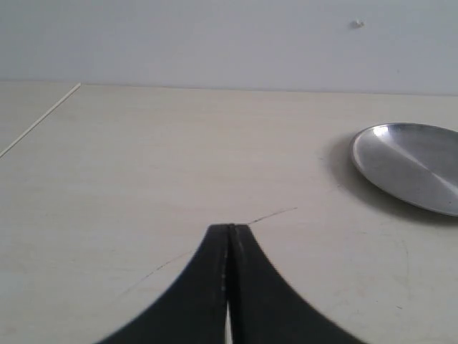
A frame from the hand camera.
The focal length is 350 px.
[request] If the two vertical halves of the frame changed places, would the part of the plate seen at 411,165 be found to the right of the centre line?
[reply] No.
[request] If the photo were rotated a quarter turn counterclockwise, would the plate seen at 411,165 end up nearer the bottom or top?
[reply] Top.
